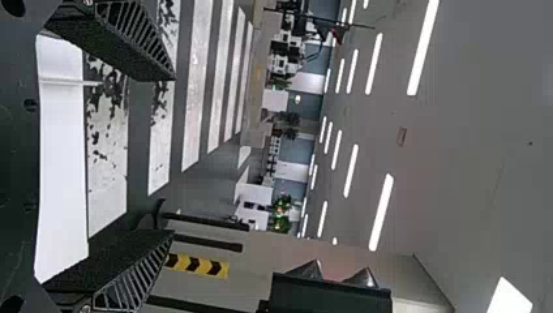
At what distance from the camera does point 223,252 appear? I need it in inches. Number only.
103.3
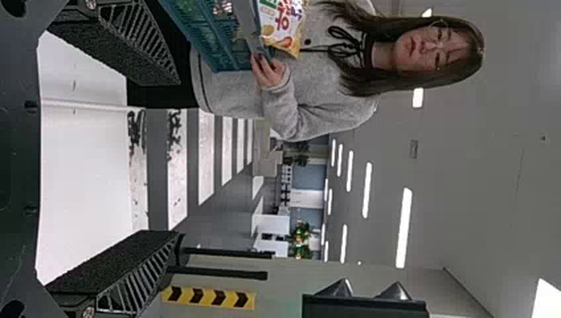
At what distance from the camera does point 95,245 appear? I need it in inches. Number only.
20.4
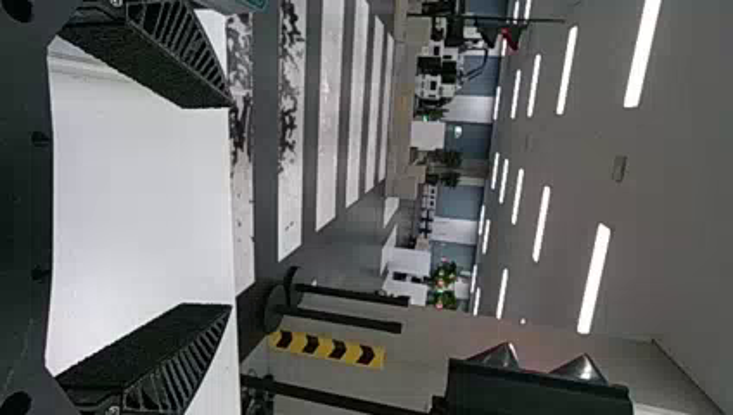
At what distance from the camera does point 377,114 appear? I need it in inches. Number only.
210.2
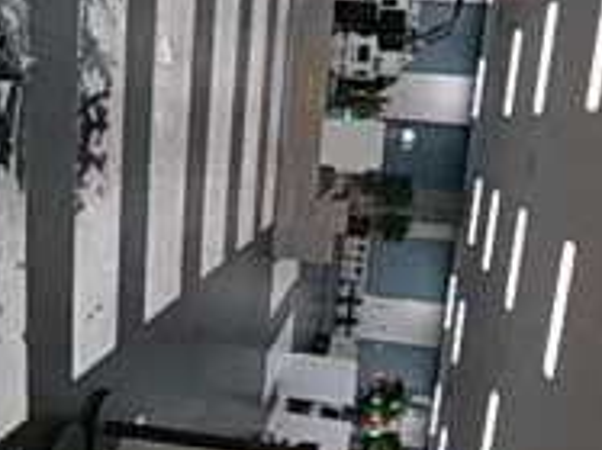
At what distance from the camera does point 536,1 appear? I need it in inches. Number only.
362.1
